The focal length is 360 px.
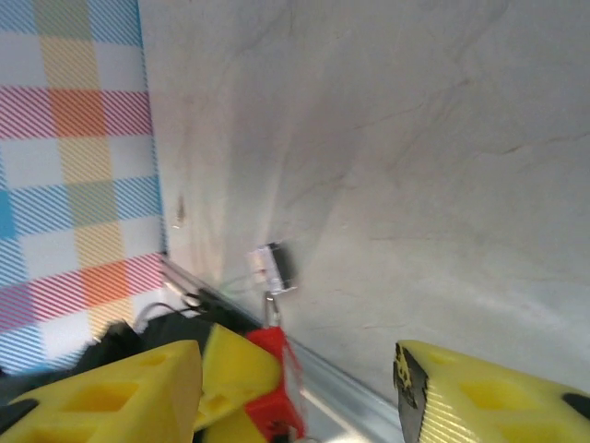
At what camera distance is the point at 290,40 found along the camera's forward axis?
1.188 feet

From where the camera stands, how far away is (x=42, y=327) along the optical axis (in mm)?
708

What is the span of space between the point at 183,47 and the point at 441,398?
1.972 ft

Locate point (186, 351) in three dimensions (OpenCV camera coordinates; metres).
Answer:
(-0.024, 0.030, 0.084)

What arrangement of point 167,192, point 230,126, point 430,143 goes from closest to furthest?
point 430,143 → point 230,126 → point 167,192

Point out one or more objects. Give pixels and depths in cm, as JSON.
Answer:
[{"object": "padlock", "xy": [277, 411], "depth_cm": 16.7}]

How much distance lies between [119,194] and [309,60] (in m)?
0.564

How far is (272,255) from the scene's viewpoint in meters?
0.418

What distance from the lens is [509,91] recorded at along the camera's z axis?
22.0 centimetres

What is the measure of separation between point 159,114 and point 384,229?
0.535 metres

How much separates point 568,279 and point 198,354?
22.4 cm

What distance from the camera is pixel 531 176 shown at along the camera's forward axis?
218 millimetres

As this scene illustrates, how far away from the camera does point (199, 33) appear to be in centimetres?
50.6

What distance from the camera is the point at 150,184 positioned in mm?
792

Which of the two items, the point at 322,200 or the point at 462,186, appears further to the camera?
the point at 322,200

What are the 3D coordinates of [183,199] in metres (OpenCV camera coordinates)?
(-0.194, -0.042, 0.659)

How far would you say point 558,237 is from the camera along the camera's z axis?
8.40 inches

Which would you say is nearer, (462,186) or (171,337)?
(171,337)
